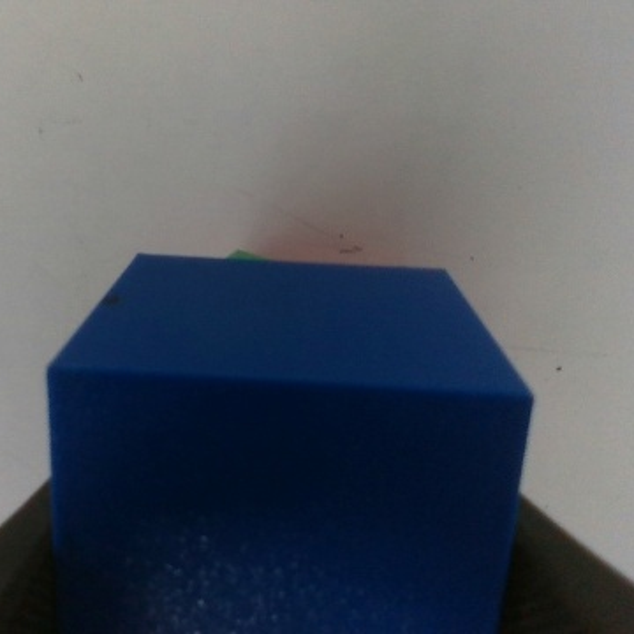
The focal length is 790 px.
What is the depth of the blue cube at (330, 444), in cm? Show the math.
Real size ≈ 4.9 cm
Endpoints: (50, 444), (525, 444)
Apparent size = 525 - 50 = 475 px
Distance from the camera = focal length · real size / apparent size = 790 · 4.9 / 475 = 8.1 cm
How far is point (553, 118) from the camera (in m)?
0.21
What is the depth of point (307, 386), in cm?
8.1
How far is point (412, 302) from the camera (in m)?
0.11
